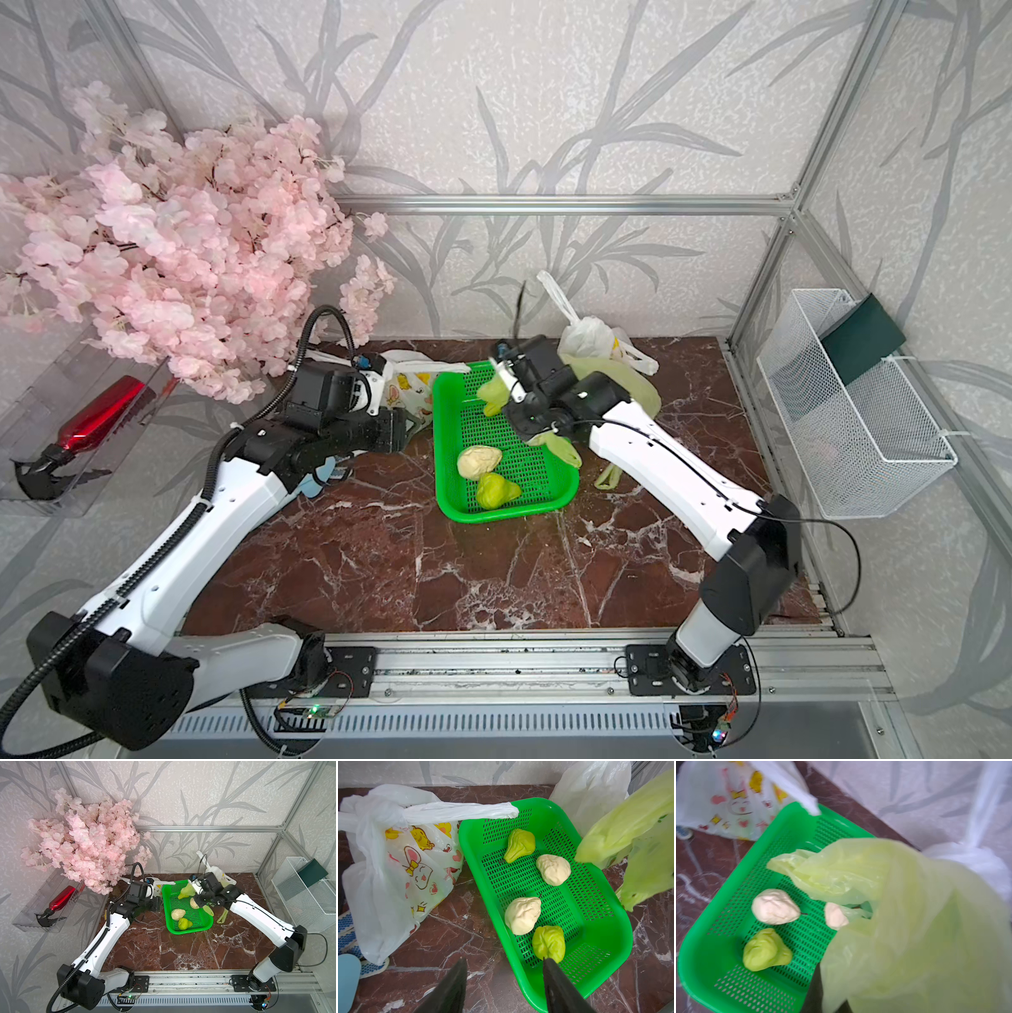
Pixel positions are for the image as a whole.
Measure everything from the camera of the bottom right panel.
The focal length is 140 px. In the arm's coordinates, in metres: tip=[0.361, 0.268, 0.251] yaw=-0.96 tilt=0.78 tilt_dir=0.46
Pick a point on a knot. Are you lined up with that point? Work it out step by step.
Knot: pixel (968, 843)
Going straight down, the gripper lands at: (825, 968)
Gap right in the image ≈ 0.253 m
Gap up in the image ≈ 0.160 m
Image right, in the arm's axes = (cos(yaw), sin(yaw)) = (cos(-0.96), sin(-0.96)) = (0.574, -0.819)
Image up, in the arm's axes = (-sin(yaw), cos(yaw)) = (0.819, 0.574)
Move = gap right * image right + gap up * image up = 0.253 * (0.574, -0.819) + 0.160 * (0.819, 0.574) = (0.276, -0.115) m
Goal = tip + move = (0.361, 0.268) + (0.276, -0.115) = (0.637, 0.153) m
Length of the move = sqrt(0.276^2 + (-0.115)^2) = 0.299 m
Lined up (within 0.02 m)? 0.299 >= 0.02, so no
